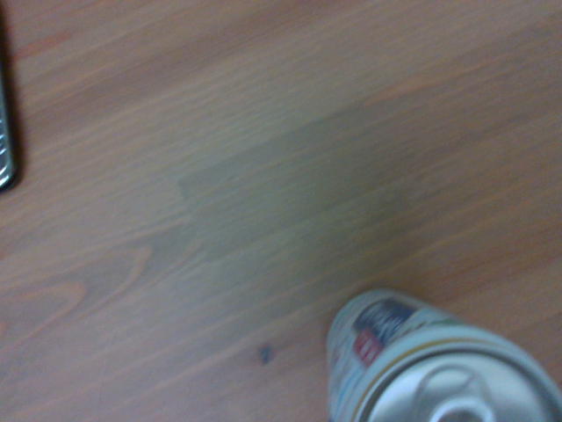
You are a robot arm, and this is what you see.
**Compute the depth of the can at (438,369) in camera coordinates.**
About 15.3 centimetres

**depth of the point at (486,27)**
About 29.3 centimetres

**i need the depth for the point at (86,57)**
About 30.1 centimetres

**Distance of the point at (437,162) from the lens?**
About 29.1 centimetres

